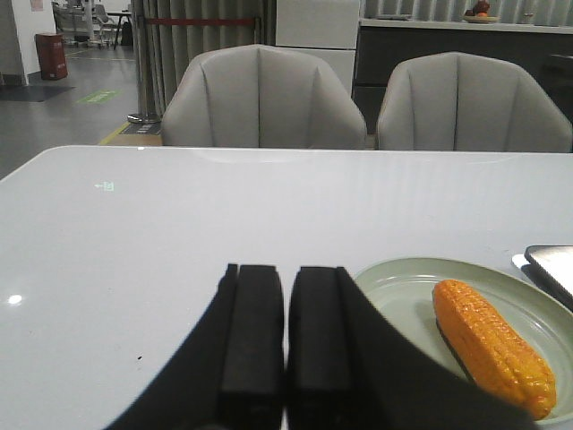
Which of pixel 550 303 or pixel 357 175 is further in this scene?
pixel 357 175

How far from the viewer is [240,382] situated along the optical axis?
0.239 ft

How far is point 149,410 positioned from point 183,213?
0.54 metres

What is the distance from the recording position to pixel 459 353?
33.3cm

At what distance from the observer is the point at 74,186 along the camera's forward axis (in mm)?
659

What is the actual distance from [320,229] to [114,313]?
0.865 ft

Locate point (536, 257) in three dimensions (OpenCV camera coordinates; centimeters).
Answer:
(24.6, 6.2, 43.7)

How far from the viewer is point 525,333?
378 millimetres

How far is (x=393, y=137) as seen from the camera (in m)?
1.09

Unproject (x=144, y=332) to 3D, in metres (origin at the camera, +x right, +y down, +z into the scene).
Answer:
(-0.121, 0.117, 0.375)

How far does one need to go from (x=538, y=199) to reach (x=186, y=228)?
1.725 ft

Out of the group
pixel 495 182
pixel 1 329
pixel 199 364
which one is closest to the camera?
pixel 199 364

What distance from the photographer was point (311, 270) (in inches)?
4.39

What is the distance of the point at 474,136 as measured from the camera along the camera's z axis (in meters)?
1.18

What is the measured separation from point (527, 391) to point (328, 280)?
248 mm

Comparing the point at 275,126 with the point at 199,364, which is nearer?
the point at 199,364

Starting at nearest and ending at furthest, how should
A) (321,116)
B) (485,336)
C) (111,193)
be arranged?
(485,336), (111,193), (321,116)

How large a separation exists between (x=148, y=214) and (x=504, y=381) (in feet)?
1.47

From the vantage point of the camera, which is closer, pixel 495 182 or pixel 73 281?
pixel 73 281

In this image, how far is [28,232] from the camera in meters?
0.53

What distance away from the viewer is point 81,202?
1.998 ft

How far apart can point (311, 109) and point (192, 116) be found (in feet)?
0.97

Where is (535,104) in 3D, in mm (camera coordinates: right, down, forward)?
(619, -226, 1102)
